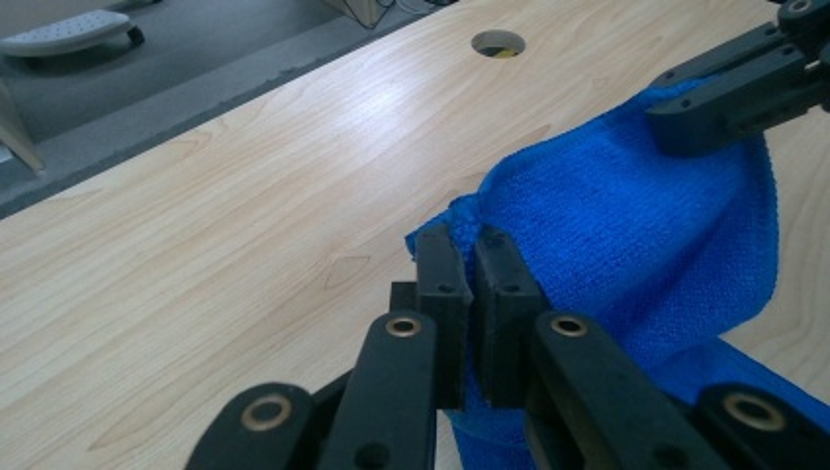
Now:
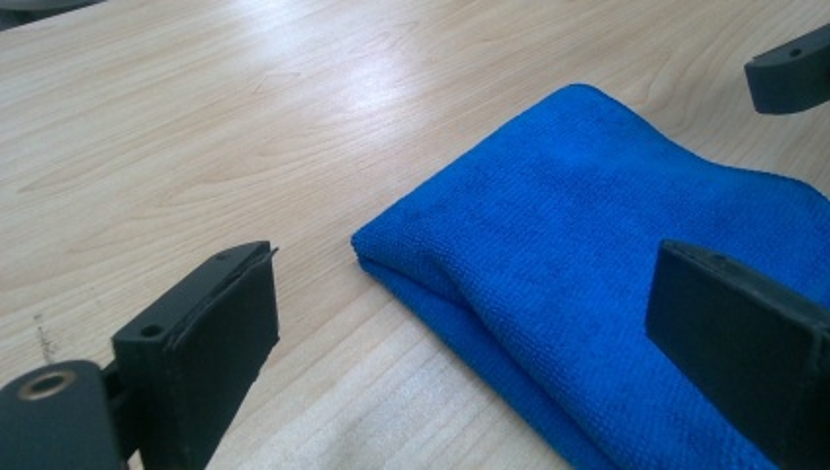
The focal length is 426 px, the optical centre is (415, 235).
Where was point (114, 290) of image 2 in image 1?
out of view
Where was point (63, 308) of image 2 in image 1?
out of view
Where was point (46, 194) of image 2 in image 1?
[119, 453]
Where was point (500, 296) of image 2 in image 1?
out of view
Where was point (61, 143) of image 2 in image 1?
[127, 371]
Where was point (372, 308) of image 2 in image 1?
out of view
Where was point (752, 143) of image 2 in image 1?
out of view
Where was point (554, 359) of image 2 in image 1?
out of view
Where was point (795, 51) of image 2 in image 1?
moved
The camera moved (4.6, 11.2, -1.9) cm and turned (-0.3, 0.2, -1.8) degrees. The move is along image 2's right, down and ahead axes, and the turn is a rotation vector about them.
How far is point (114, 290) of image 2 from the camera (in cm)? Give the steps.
In image 1: out of view, so can't triangulate
Depth by eye ≈ 17.5 cm
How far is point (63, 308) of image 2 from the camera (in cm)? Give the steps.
In image 1: out of view, so can't triangulate
Depth by eye ≈ 17.0 cm
